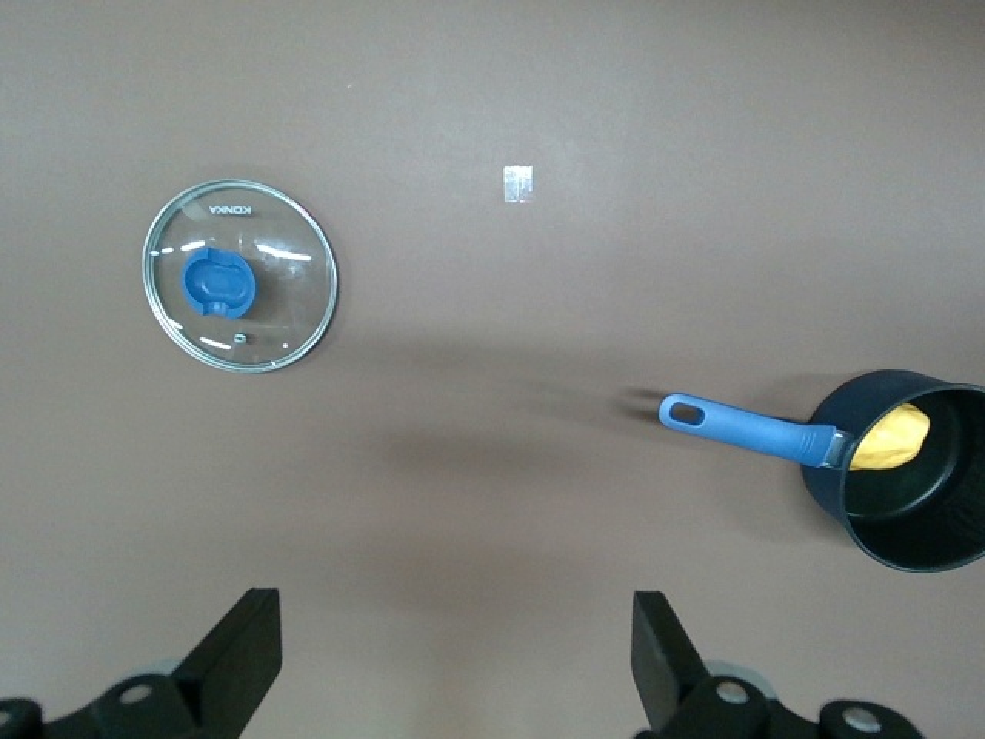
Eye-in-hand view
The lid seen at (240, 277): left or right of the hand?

Left for the lid seen at (240, 277).

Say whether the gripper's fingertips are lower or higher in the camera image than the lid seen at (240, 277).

In the camera image, the gripper's fingertips appear lower than the lid seen at (240, 277).

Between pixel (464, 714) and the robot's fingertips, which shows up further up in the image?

The robot's fingertips are further up in the image.

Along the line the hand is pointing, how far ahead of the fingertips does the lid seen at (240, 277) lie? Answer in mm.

333 millimeters.

